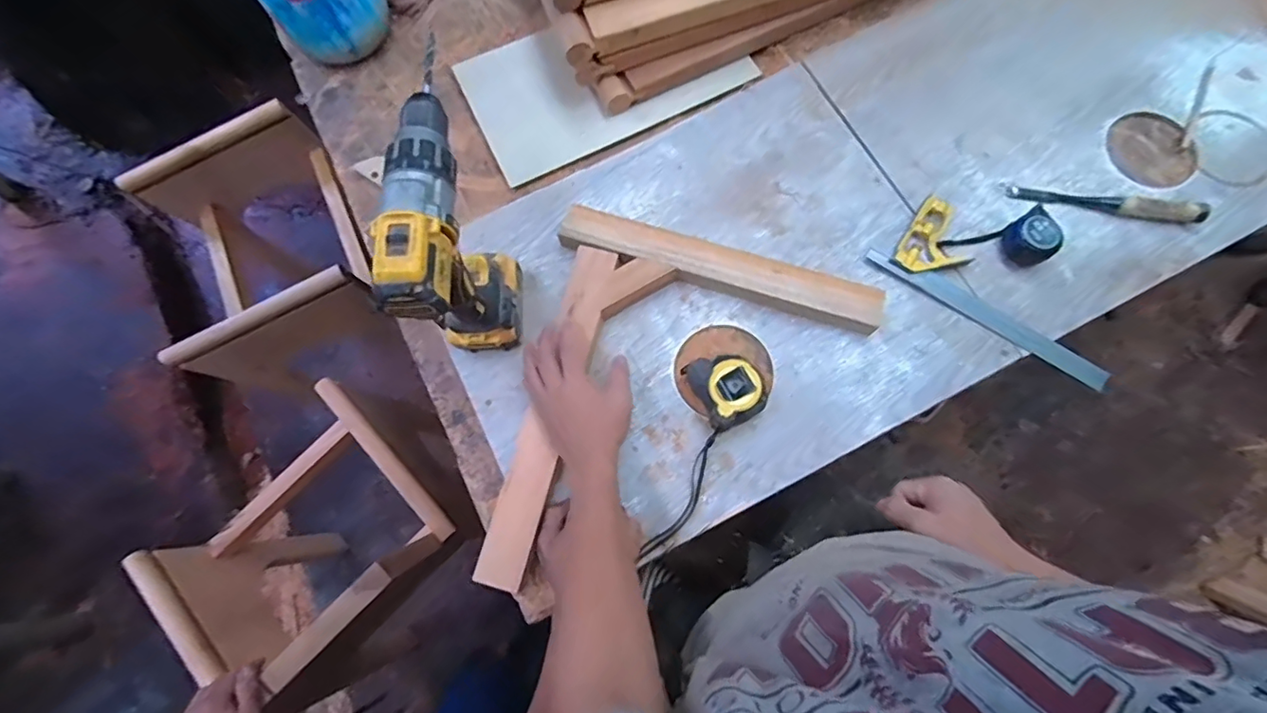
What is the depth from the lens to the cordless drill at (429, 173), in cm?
58.6
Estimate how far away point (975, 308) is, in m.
0.657
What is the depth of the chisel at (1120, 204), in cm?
69.0
